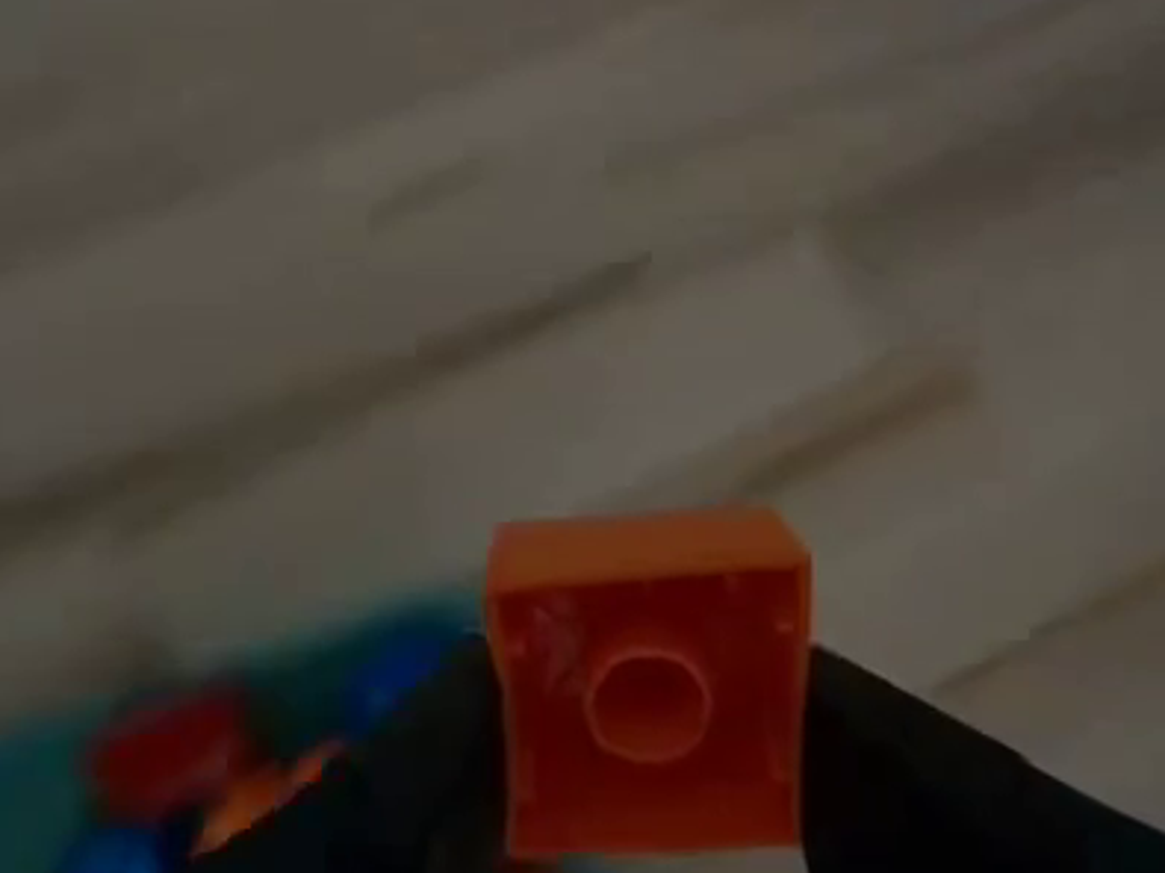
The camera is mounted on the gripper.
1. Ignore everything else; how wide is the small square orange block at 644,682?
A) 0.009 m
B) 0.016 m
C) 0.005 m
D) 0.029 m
D) 0.029 m
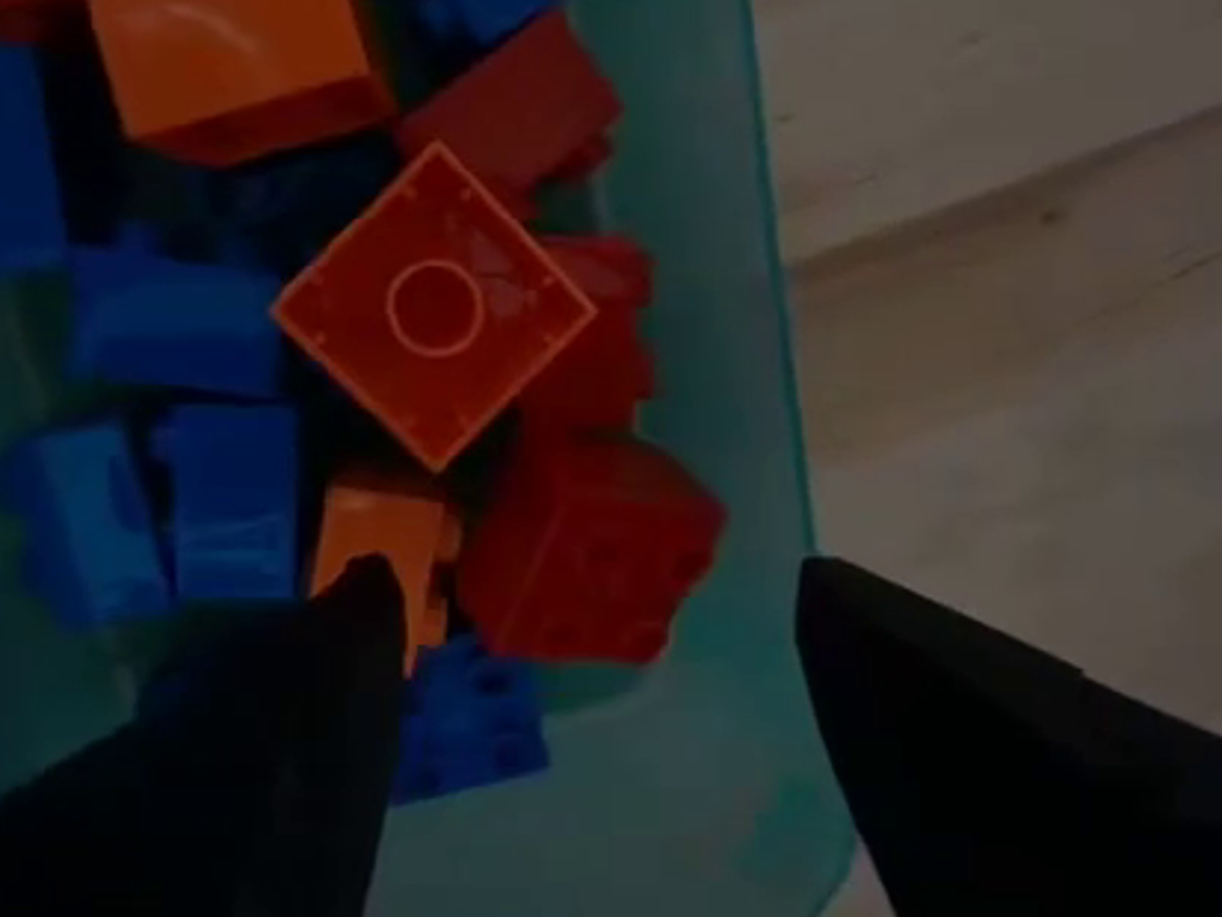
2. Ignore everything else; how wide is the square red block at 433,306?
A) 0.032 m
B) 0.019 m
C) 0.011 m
A) 0.032 m
